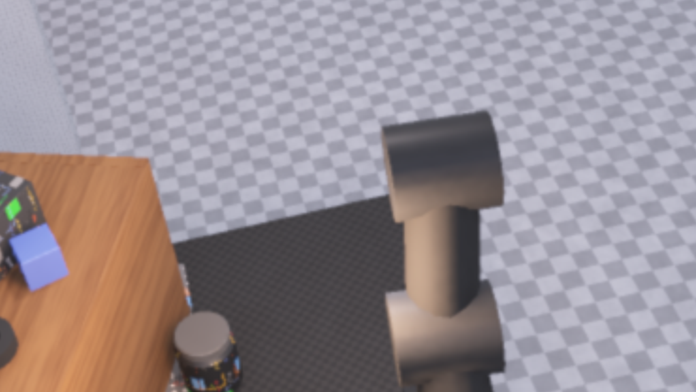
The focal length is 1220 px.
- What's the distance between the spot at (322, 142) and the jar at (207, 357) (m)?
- 1.48 m.
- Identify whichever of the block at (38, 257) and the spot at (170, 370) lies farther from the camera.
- The spot at (170, 370).
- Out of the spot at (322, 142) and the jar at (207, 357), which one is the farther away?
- The spot at (322, 142).
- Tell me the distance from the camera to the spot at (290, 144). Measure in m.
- 2.92 m.
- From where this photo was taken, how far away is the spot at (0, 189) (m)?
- 1.33 m.
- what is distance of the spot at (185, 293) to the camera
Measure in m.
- 1.62 m.
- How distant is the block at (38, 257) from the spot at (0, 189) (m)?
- 0.10 m.
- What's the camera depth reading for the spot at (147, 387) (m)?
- 1.49 m.
